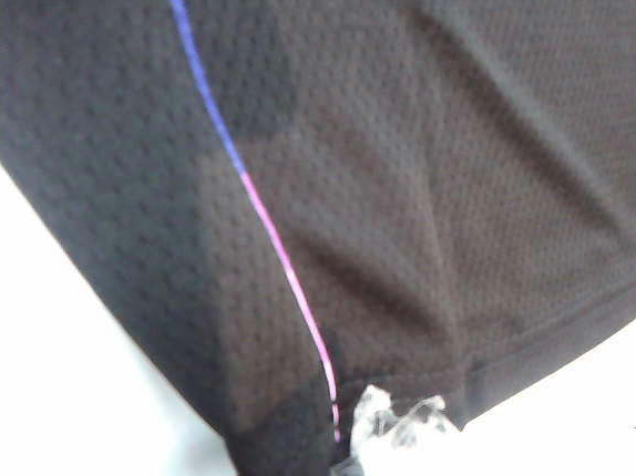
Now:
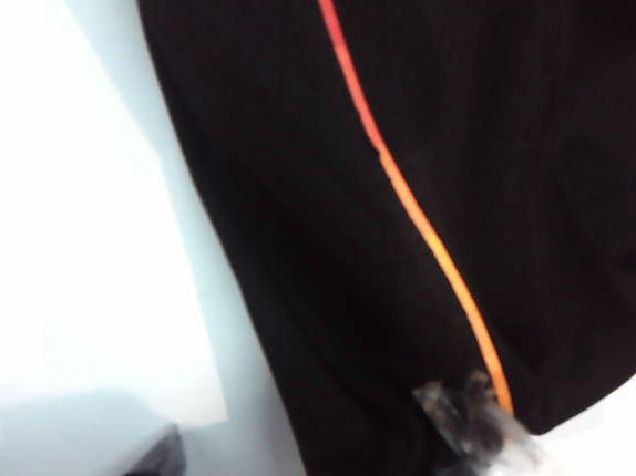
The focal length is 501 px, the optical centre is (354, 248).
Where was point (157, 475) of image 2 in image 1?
on the gripper
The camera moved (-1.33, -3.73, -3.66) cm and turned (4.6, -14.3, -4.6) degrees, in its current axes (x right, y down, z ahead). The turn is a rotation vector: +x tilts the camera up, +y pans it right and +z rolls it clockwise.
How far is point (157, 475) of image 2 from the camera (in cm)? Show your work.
Match in image 1: it moves with the camera, so can't triangulate
Depth ~ 8.3 cm
